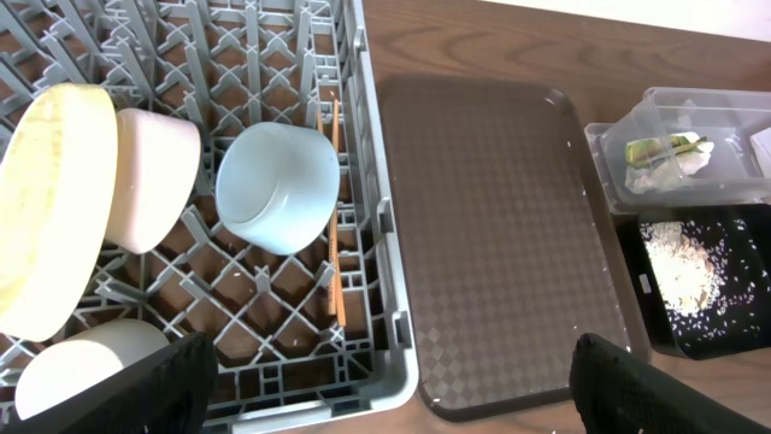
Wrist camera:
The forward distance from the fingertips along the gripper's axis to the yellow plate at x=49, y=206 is 0.13 m.
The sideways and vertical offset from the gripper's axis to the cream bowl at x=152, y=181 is 0.17 m left and 0.03 m down.
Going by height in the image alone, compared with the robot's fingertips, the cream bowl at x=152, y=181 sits higher.
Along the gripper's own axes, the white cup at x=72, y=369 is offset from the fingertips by 0.20 m left, 0.12 m down and 0.10 m forward.
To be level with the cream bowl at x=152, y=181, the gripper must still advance 0.19 m.
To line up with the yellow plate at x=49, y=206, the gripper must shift left.
